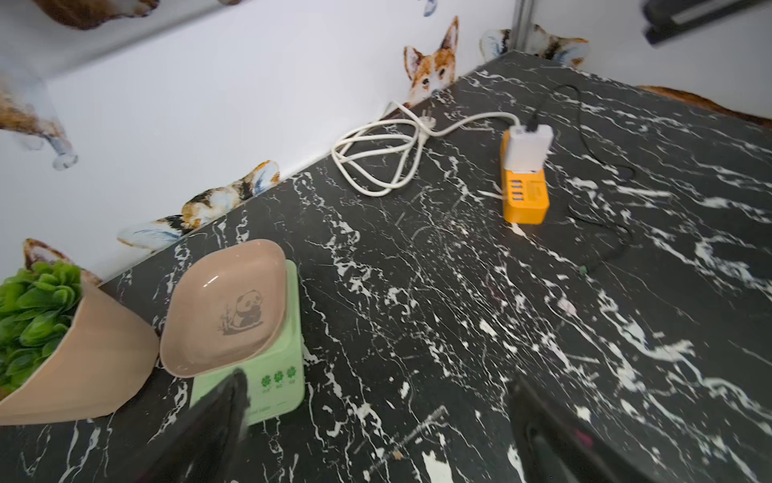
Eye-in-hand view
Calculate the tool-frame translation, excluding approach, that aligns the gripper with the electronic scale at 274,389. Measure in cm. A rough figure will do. left: 11 centimeters; down: 18 centimeters
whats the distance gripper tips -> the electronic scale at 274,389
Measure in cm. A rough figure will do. about 25 centimeters
